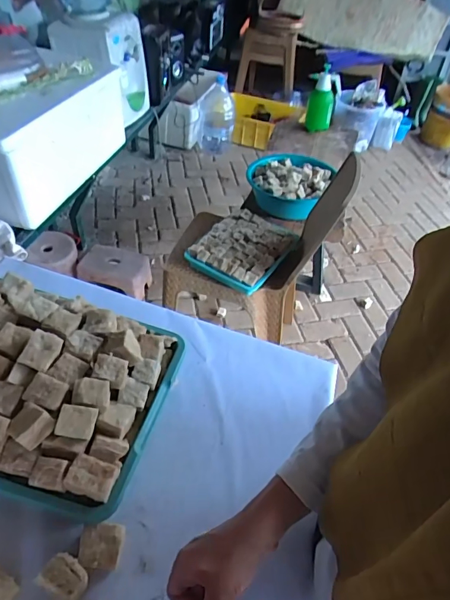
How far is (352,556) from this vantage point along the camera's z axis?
346 mm

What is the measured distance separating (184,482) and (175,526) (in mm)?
49

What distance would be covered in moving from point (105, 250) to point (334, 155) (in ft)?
3.549

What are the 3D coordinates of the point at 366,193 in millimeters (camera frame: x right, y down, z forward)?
(862, -649, 2616)

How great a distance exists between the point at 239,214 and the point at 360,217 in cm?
114.4

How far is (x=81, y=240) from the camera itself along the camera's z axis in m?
1.967

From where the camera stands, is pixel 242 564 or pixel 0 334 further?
pixel 0 334

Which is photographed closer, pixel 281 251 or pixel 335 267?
pixel 281 251

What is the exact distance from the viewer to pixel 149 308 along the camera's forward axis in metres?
0.724

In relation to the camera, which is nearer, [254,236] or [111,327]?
[111,327]

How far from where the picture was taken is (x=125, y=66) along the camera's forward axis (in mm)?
1792

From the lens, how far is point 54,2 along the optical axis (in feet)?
6.386

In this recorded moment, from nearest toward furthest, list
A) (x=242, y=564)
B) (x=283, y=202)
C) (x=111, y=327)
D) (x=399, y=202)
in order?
(x=242, y=564) → (x=111, y=327) → (x=283, y=202) → (x=399, y=202)

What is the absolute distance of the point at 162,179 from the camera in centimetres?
245.1

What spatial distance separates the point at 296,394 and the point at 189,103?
231.5cm

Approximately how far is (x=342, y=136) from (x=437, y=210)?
0.869 meters

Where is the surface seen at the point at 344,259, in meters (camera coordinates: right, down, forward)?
(0.588, -0.197, 2.113)

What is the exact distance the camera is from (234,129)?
272.0 centimetres

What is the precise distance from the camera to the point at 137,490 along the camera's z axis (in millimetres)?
498

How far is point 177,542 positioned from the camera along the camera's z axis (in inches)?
19.16

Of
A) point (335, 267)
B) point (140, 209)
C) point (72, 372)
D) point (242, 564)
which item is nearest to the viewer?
point (242, 564)

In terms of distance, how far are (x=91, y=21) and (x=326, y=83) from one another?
3.544 ft

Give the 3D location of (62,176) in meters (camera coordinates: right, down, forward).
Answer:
(-0.635, -0.482, 1.680)
